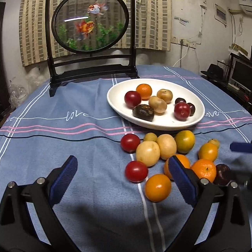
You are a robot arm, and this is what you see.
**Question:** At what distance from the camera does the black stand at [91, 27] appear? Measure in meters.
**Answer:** ~0.324 meters

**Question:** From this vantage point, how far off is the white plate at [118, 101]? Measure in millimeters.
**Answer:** ~308 millimeters

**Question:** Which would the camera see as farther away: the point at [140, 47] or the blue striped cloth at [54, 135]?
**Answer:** the point at [140, 47]

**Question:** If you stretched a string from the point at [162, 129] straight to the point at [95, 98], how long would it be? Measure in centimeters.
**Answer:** ~21.3 centimeters

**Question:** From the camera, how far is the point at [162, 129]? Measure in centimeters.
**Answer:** ~21.2 centimeters

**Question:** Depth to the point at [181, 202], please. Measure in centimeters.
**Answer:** ~12.8 centimeters

